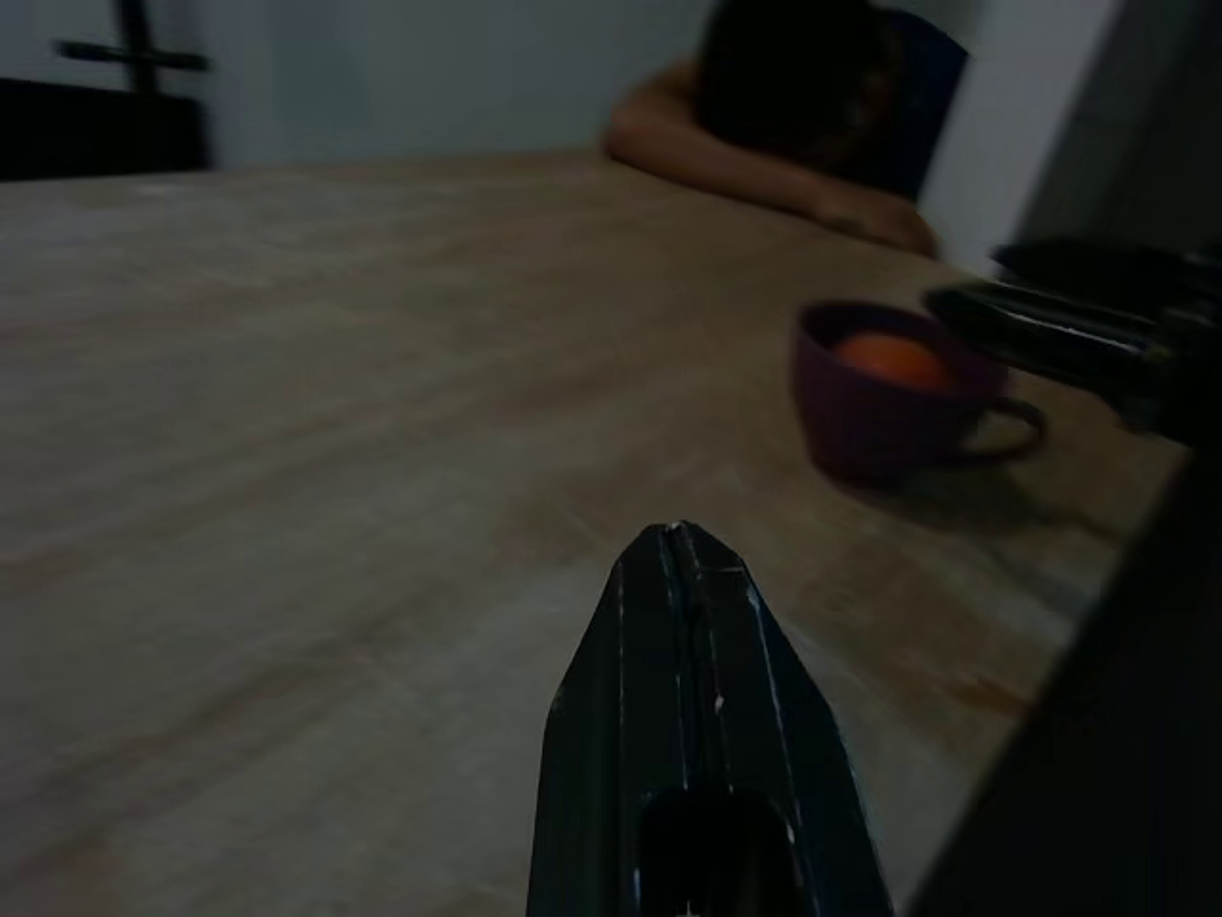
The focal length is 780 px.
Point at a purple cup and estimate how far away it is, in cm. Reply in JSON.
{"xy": [875, 430], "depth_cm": 34.0}
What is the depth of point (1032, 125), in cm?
71.2
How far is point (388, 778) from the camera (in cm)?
21.1
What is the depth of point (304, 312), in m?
0.45
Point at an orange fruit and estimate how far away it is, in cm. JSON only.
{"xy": [892, 358], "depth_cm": 35.3}
